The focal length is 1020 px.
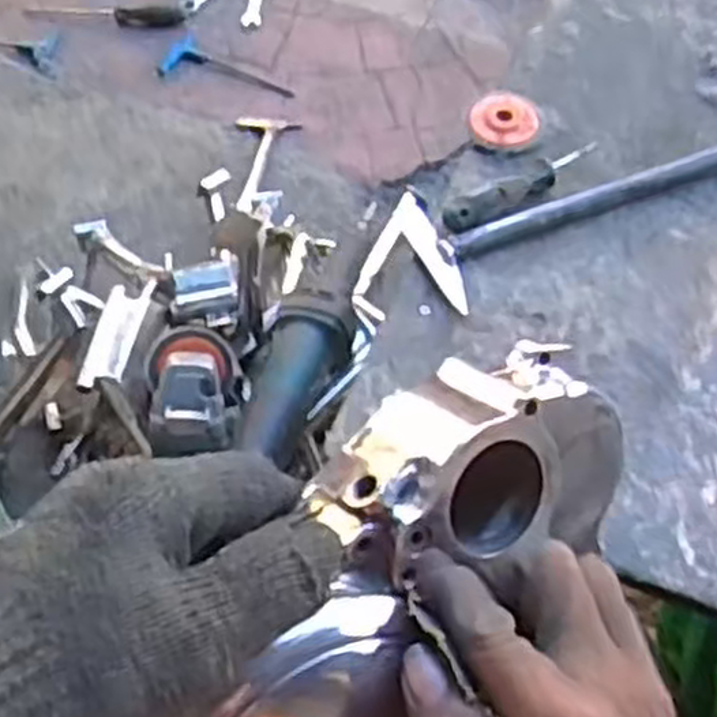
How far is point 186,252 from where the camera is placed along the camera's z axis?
133.3 centimetres

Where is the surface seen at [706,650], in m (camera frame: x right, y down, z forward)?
(0.343, 0.285, 1.026)

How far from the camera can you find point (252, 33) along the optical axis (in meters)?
1.610

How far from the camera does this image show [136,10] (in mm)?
1647

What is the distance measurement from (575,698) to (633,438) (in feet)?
1.506

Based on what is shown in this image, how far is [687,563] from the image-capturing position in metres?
0.715

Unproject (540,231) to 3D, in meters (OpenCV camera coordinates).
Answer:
(0.157, -0.111, 0.872)

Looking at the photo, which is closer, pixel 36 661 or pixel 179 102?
pixel 36 661

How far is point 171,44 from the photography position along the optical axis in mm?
1580

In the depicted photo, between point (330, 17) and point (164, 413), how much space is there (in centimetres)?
95.1

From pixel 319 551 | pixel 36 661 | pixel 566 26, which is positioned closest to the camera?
pixel 36 661

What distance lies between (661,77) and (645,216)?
20.4 centimetres

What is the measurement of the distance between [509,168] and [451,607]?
605 mm

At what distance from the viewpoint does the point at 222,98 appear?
1504mm

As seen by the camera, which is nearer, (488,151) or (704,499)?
(704,499)

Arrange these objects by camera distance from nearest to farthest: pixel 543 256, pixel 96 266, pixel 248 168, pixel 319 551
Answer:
pixel 319 551, pixel 543 256, pixel 96 266, pixel 248 168

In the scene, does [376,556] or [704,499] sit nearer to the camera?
[376,556]

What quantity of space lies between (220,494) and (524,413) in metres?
0.116

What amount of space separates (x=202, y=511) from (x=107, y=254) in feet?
2.999

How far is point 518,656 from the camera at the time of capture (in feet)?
1.127

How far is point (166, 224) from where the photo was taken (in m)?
1.356

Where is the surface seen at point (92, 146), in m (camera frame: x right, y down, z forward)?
(-0.384, -0.306, 1.449)

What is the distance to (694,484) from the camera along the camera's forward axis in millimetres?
747
